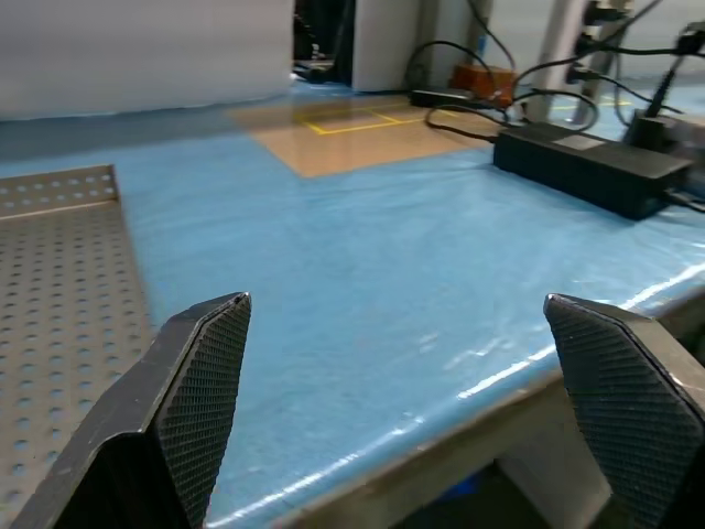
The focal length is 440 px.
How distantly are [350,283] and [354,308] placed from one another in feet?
0.095

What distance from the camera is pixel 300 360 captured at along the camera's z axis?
26.0cm

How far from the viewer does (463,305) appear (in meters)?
0.309

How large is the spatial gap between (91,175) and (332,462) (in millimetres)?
379

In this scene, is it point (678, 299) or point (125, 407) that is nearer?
point (125, 407)

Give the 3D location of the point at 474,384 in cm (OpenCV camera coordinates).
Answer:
(7.3, 6.6, 24.8)

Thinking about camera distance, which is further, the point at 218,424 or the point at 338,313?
the point at 338,313

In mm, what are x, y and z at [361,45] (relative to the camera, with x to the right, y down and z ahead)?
(32, -448, 873)

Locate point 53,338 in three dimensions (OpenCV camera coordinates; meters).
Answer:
(-0.185, 0.045, 0.275)

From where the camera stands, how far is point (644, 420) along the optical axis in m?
0.069

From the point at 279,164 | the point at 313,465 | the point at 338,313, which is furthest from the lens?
the point at 279,164

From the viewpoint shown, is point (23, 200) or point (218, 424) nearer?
point (218, 424)

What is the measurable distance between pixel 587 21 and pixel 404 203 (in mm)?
456

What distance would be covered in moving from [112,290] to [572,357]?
0.312 m

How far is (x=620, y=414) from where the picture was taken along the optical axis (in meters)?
0.075

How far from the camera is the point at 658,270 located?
36.2 centimetres

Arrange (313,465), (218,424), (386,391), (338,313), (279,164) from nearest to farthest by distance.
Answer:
1. (218,424)
2. (313,465)
3. (386,391)
4. (338,313)
5. (279,164)

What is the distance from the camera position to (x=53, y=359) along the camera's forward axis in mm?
259

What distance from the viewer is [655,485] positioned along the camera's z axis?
0.217 ft

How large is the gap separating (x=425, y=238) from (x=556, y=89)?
0.463 meters

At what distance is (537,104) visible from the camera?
715mm

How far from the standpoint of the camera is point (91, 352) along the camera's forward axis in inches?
10.39

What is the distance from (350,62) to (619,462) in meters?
0.982
